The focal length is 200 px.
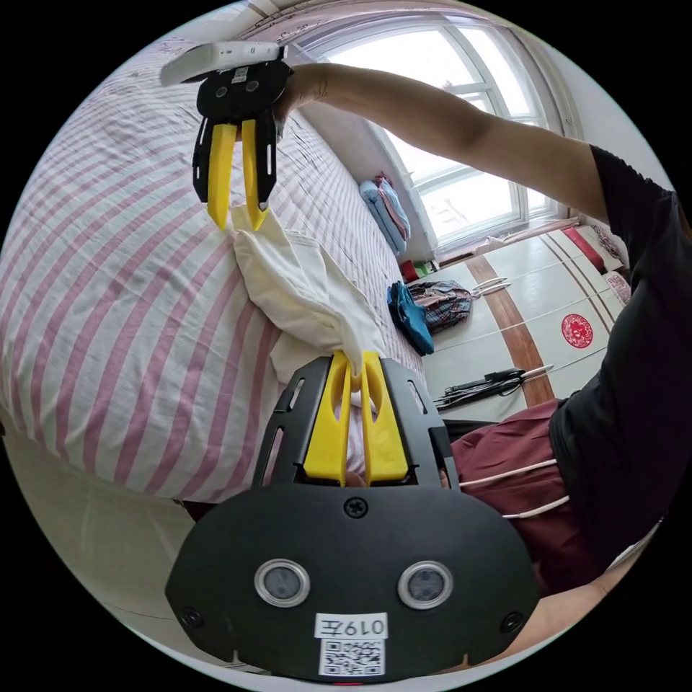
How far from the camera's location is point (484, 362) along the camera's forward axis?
1176mm

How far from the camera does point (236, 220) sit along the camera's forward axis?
0.638 ft

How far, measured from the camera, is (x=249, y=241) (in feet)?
0.62

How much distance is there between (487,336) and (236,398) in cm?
150.7

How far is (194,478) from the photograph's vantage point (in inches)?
4.20

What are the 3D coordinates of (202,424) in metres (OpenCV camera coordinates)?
(-0.107, 0.054, 0.118)

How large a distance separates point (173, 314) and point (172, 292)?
0.02m

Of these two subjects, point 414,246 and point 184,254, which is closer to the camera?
point 184,254

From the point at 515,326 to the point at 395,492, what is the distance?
5.157ft

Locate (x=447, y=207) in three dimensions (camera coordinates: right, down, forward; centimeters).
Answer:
(98.0, -143.0, 160.5)

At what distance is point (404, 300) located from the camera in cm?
69.5

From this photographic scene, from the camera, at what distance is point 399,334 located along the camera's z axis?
2.273 feet

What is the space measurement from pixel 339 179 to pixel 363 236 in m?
0.34

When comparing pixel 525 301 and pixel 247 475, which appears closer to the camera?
pixel 247 475

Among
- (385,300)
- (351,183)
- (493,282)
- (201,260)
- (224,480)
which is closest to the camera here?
(224,480)

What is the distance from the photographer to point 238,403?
150mm

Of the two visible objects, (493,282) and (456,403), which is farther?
(493,282)

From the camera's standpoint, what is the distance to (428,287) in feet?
4.93

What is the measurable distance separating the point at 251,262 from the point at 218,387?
0.440ft

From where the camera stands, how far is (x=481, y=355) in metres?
1.20

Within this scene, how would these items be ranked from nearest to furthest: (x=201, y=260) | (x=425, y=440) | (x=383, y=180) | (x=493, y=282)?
(x=425, y=440)
(x=201, y=260)
(x=383, y=180)
(x=493, y=282)

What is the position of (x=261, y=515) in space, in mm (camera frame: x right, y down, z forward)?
(-24, 45, 41)

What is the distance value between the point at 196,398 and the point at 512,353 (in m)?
1.52
